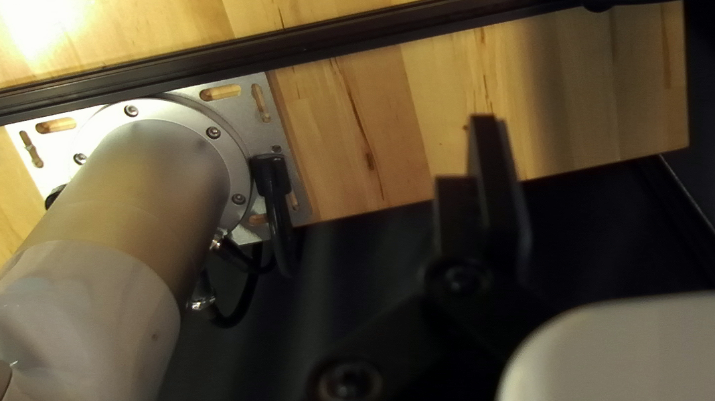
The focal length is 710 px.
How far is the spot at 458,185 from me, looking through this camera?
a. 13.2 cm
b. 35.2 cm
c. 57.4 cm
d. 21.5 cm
a
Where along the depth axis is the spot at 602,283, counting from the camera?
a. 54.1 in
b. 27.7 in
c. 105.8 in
b
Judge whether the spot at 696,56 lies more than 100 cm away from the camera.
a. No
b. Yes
a
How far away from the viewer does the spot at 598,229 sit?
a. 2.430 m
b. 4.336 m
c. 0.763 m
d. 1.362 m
c
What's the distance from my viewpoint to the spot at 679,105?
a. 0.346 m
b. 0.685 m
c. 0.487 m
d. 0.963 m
c
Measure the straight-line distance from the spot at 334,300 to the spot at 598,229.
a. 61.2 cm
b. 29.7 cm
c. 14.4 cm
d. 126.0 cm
b
